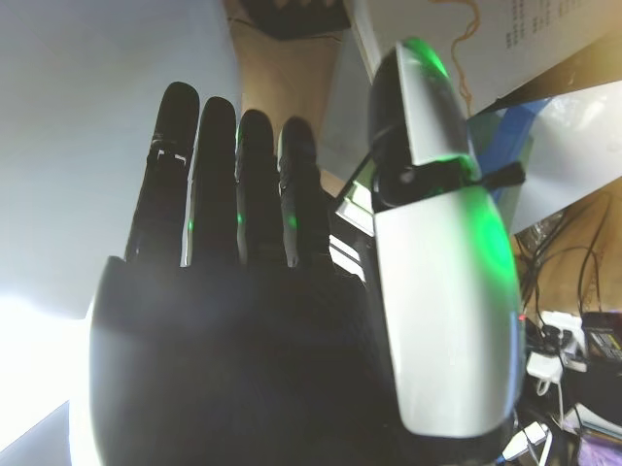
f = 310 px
**Question:** Tell me whether the point at (568, 301) is closer to the camera than the point at (494, 147).
(1) Yes (2) No
**Answer:** 2

**Question:** need distance the point at (568, 301) to the point at (543, 320)
(1) 0.3 inches (2) 0.6 inches (3) 1.2 inches (4) 2.6 inches
**Answer:** 4

**Question:** What's the z-distance of the point at (543, 320) from the camera?
(1) 26.9 inches (2) 183.3 inches (3) 51.1 inches (4) 96.7 inches
**Answer:** 1

**Question:** What is the depth value of the point at (588, 243)?
(1) 13.7 inches (2) 26.6 inches
**Answer:** 2

**Question:** Does the point at (598, 364) appear closer to the camera than the point at (558, 203) in this picture?
(1) Yes (2) No
**Answer:** 2

**Question:** Give the 3D distance separating the point at (598, 364) and the point at (558, 203).
(1) 19.6 inches (2) 2.0 inches (3) 9.2 inches (4) 4.3 inches
**Answer:** 1

**Question:** I want to know how far the point at (586, 127) is from the camera.
(1) 13.2 inches (2) 6.7 inches
**Answer:** 1

